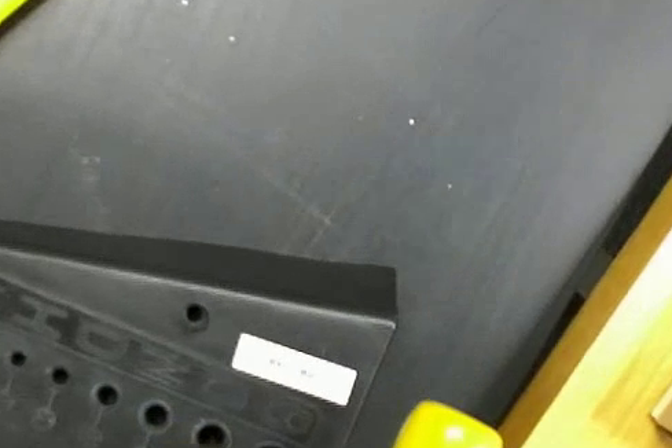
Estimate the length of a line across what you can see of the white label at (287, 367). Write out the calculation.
True span ≈ 4.4 cm
Edges: (236, 350), (353, 389)
Apparent span = √((353 - 236)² + (389 - 350)²) = 123 px
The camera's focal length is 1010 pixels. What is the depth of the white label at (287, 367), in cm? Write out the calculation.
Distance from the camera = focal length × true span / apparent span = 1010 × 4.4 / 123 = 36.1 cm
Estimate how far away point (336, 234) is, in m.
0.391
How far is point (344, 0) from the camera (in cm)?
37.3
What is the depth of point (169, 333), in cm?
35.4
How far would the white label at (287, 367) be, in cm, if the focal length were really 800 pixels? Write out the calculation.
Distance from the camera = focal length × true span / apparent span = 800 × 4.4 / 123 = 28.6 cm
